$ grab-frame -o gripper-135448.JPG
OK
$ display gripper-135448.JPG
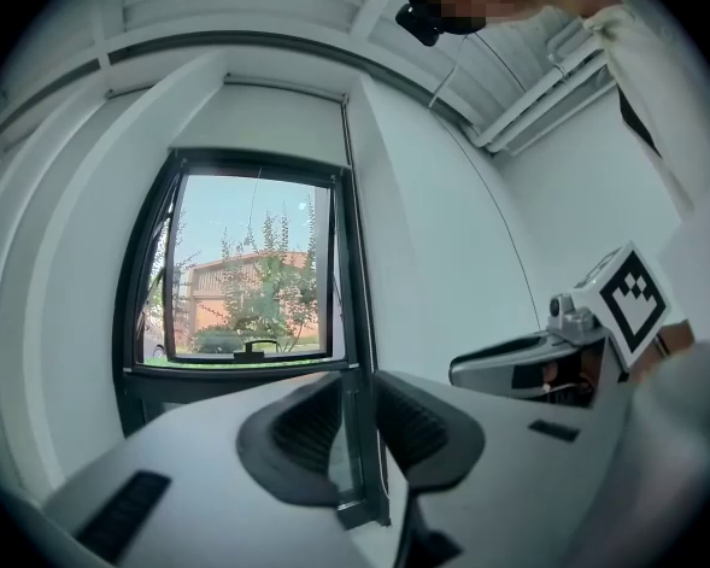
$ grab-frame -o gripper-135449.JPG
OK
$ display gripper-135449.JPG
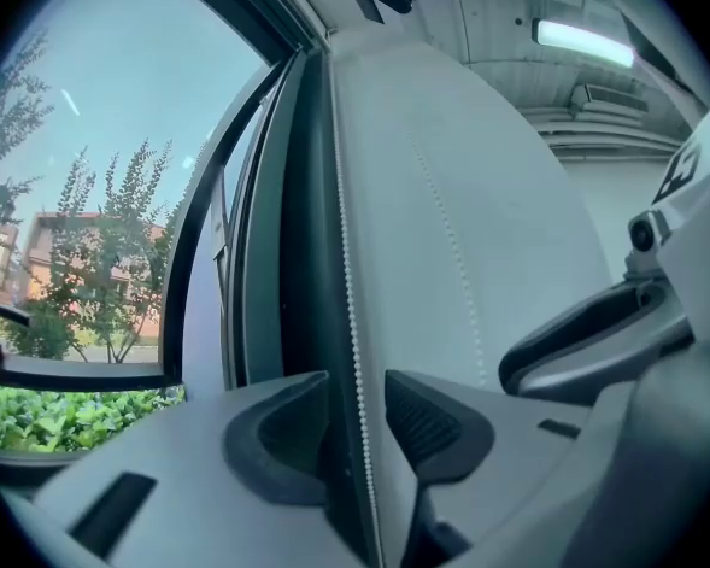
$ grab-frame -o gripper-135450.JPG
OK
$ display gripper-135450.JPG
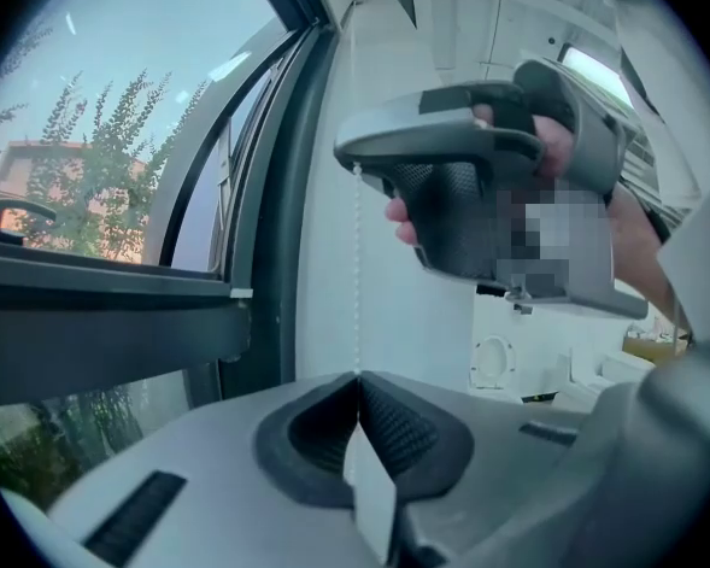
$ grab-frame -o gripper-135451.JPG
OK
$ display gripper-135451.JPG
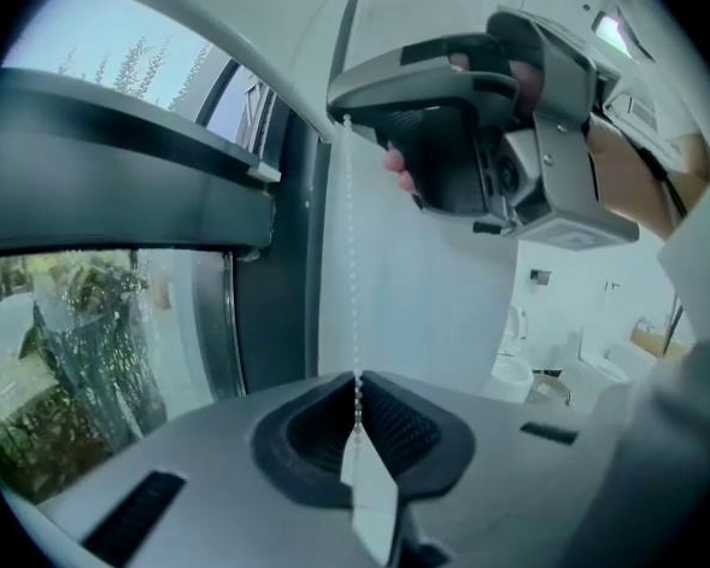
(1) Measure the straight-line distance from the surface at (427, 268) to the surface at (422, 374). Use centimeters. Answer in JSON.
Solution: {"result_cm": 13.2}
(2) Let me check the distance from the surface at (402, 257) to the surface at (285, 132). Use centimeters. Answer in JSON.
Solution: {"result_cm": 20.5}
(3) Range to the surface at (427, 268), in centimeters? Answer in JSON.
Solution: {"result_cm": 19.3}
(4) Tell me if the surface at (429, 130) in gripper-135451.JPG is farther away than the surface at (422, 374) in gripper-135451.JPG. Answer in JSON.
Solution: {"result": false}
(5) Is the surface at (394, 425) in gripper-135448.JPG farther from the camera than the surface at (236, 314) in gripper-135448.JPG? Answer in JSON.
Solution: {"result": false}
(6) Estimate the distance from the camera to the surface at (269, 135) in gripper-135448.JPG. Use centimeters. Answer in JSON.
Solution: {"result_cm": 57.7}
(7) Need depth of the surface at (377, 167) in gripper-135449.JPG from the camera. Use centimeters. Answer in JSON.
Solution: {"result_cm": 18.1}
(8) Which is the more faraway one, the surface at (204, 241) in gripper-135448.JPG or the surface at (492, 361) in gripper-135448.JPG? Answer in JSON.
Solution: {"result": "surface at (204, 241) in gripper-135448.JPG"}
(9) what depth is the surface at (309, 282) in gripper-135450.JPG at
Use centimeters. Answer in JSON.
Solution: {"result_cm": 24.8}
